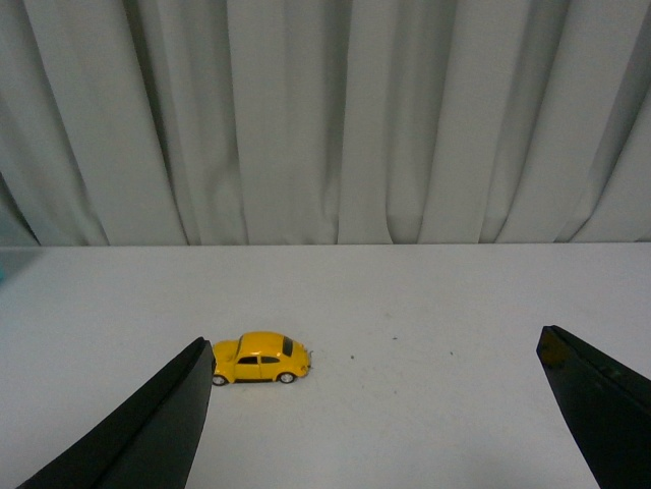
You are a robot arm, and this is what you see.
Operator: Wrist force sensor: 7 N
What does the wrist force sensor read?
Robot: 7 N
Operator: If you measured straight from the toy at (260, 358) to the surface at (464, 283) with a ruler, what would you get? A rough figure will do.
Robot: approximately 35 cm
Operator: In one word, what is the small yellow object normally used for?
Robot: Play
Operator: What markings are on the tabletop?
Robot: A few small dark specks
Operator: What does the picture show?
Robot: A small yellow toy car sits on a white surface in front of a grey curtain, with dark gripper fingers on either side.
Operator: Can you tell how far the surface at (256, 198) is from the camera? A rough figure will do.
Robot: approximately 57 cm
